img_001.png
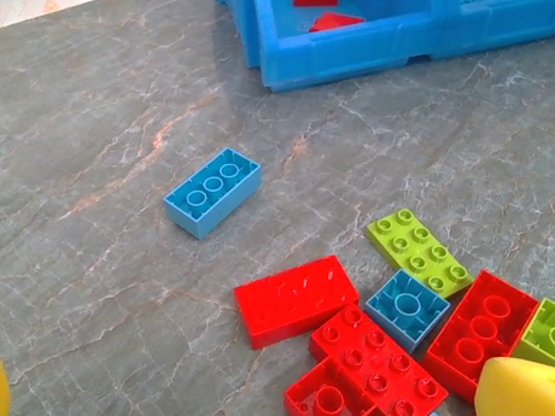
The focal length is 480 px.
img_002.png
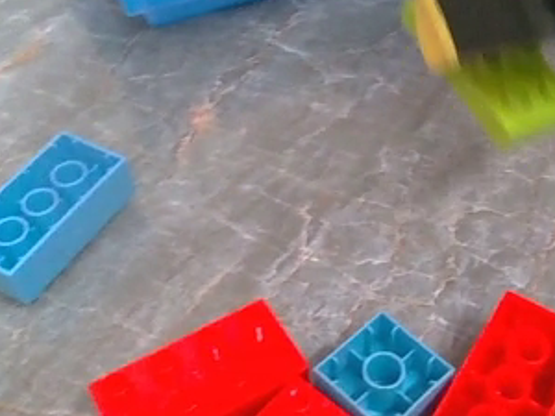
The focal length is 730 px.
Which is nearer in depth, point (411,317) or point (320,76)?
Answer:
point (411,317)
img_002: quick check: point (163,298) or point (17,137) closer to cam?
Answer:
point (163,298)
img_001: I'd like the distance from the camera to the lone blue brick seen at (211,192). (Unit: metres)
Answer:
0.310
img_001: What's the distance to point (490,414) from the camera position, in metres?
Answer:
0.095
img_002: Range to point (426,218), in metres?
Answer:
0.291
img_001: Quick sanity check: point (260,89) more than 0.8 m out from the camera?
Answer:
No.
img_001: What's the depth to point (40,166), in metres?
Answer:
0.358
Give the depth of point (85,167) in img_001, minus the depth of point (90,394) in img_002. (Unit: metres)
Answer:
0.108
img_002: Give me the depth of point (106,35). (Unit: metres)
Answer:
0.380
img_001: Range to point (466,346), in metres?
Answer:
0.249
